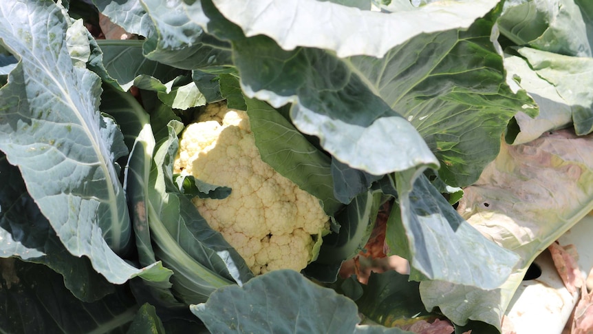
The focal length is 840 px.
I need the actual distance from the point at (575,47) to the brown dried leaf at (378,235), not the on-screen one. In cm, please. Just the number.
26.0
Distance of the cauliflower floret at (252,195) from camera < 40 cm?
no
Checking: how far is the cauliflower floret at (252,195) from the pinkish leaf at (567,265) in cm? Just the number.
31.7
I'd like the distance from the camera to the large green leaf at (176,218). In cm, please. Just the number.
66.0
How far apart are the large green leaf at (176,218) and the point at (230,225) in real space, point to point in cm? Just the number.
5.1
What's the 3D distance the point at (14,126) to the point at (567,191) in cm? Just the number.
49.3
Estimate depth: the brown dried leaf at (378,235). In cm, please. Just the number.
84.6
